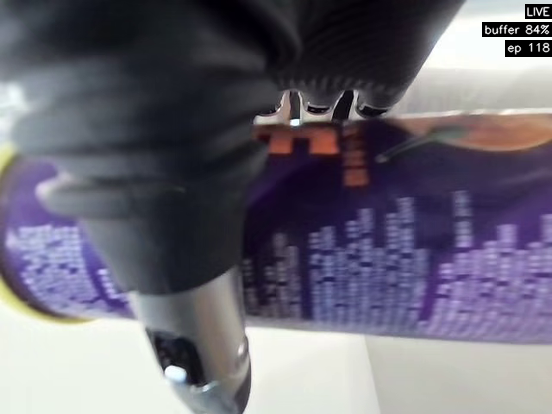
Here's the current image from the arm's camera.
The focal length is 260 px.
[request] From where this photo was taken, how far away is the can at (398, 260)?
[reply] around 72 mm
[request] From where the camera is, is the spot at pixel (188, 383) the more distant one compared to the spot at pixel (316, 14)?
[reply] yes
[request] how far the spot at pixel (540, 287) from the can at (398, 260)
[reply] around 37 mm
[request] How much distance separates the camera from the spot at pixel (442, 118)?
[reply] around 80 mm
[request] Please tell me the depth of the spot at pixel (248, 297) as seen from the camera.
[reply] around 84 mm
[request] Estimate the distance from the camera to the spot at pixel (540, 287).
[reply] around 67 mm
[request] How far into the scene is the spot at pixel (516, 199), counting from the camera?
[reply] around 66 mm
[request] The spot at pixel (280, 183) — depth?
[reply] around 76 mm
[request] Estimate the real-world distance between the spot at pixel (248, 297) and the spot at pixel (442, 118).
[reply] around 82 mm
